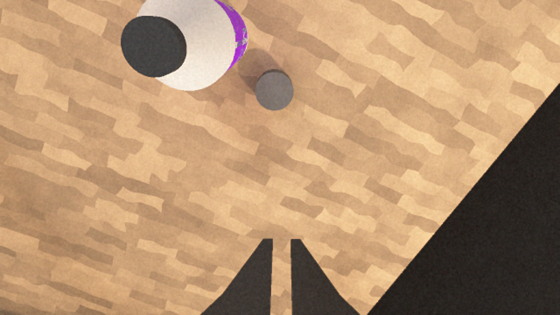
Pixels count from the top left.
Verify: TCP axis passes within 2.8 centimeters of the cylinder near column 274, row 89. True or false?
true
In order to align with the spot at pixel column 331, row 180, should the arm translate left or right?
right
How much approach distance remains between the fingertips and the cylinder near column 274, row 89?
roughly 26.0 centimeters
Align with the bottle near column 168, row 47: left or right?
left
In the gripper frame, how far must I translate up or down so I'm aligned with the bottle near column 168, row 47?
5.5 centimeters up
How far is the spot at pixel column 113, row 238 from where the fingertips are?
roughly 42.8 centimeters
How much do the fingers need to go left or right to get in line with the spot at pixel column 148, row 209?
18.6 centimeters to the left
